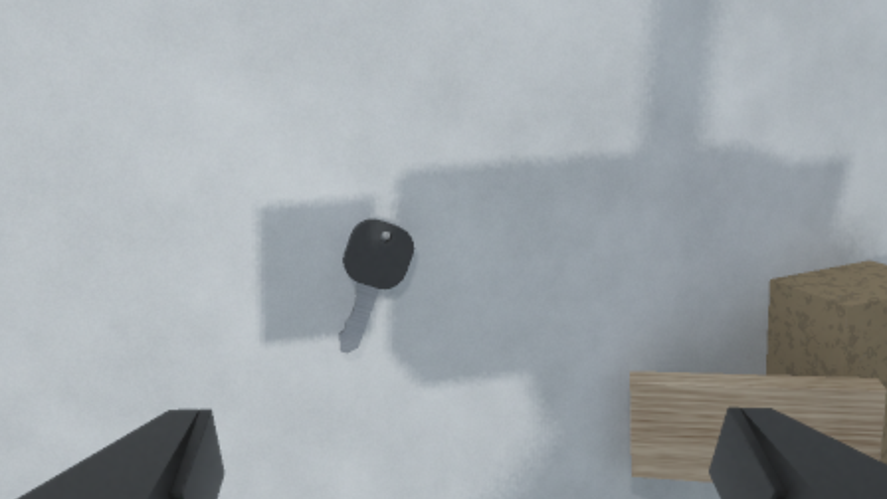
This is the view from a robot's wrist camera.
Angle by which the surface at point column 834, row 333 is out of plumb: 0°
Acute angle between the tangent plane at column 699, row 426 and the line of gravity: 59°
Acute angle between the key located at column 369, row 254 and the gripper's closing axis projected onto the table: 69°
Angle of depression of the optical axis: 69°
